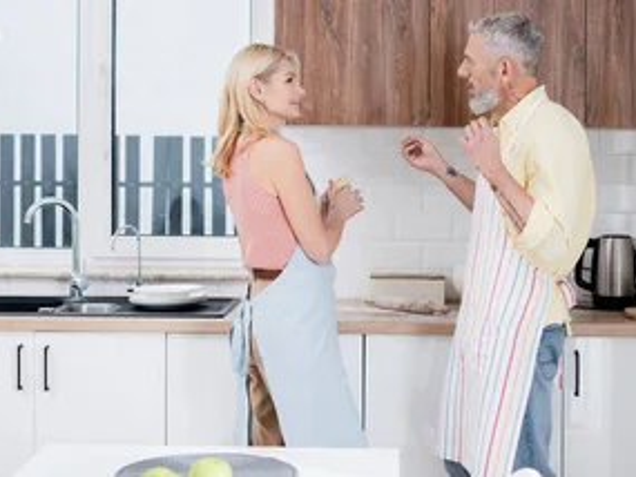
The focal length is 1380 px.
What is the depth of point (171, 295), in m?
4.418
